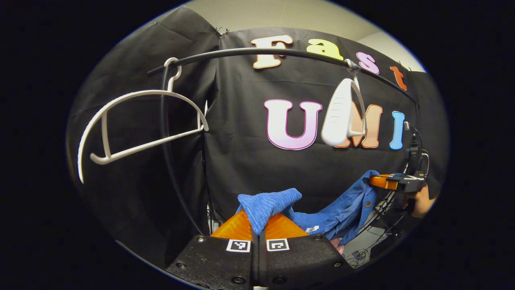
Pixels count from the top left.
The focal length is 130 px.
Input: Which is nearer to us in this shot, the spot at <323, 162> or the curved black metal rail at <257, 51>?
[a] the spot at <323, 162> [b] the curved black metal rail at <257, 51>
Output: [b]
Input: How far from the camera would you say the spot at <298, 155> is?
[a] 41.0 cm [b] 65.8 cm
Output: [b]
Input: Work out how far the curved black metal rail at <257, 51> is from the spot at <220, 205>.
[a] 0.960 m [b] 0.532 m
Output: [a]
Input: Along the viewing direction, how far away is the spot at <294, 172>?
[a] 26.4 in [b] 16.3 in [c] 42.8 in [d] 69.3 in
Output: [a]
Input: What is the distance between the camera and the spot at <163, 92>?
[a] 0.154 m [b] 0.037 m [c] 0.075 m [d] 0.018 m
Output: [a]
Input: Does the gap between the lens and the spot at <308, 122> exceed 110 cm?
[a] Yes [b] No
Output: [b]
